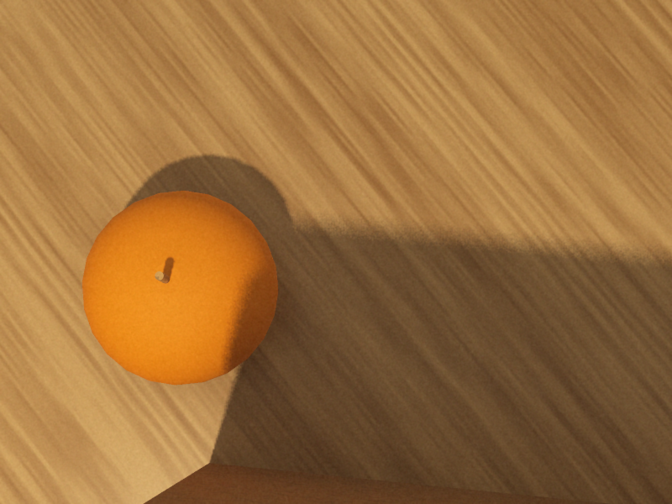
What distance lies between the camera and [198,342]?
11.83 inches

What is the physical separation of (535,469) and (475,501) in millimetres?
43

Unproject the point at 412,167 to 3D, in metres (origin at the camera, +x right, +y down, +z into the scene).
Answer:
(0.027, -0.029, 0.358)

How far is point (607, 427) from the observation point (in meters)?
0.35

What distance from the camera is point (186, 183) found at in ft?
1.17

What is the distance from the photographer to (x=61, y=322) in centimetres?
35.3

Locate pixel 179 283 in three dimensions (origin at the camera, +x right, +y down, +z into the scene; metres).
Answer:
(-0.045, 0.009, 0.297)

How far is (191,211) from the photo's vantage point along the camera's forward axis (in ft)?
1.01

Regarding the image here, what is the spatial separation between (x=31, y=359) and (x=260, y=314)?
92 millimetres

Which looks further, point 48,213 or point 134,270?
point 48,213

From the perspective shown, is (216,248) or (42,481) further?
(42,481)

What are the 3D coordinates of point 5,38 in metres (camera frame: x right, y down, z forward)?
(-0.118, -0.076, 0.365)

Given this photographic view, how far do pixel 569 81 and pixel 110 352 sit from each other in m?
0.18

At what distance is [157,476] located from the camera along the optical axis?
1.135ft

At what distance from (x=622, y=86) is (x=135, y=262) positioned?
18.1 centimetres

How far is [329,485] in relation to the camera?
1.031ft

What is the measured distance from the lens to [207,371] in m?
0.31

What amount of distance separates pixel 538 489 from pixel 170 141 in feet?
0.57

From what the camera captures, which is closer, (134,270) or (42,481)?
(134,270)

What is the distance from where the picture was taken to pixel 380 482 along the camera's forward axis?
33.8cm

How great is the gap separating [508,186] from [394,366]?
0.243ft
